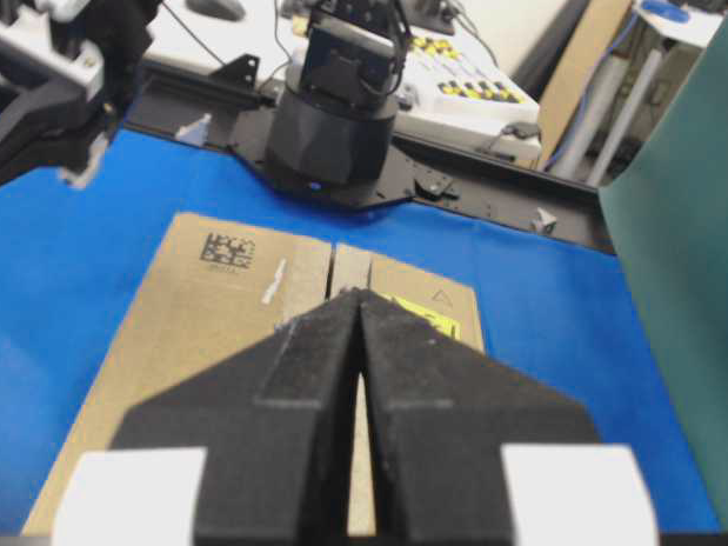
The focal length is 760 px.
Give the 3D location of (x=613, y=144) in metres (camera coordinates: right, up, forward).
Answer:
(0.861, 0.445, 2.645)

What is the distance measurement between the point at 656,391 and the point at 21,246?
0.539 metres

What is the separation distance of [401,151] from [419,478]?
2.956ft

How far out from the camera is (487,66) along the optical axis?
138.6 cm

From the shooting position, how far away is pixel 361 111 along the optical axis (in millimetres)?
748

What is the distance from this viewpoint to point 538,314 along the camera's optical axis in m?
0.715

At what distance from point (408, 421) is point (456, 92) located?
1191mm

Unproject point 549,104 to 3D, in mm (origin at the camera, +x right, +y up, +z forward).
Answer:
(687, 624, 2833)

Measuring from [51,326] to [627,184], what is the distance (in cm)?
67.7

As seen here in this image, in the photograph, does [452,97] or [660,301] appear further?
[452,97]

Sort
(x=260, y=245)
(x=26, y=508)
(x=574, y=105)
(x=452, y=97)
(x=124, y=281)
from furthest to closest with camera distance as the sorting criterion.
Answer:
(x=574, y=105) → (x=452, y=97) → (x=124, y=281) → (x=260, y=245) → (x=26, y=508)

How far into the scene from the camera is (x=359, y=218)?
767 millimetres

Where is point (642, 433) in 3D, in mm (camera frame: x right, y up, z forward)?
(225, -129, 614)

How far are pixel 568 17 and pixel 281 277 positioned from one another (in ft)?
8.489

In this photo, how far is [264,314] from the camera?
0.429 metres

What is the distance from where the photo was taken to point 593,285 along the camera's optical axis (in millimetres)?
793

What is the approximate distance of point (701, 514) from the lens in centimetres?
55.5

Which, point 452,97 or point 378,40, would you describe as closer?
point 378,40

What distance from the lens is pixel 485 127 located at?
1.199 metres

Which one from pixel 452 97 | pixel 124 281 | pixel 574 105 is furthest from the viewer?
pixel 574 105

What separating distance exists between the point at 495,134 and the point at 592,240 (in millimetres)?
357

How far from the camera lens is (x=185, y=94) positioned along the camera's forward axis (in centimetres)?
89.0

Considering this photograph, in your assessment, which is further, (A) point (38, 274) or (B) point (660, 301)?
(B) point (660, 301)
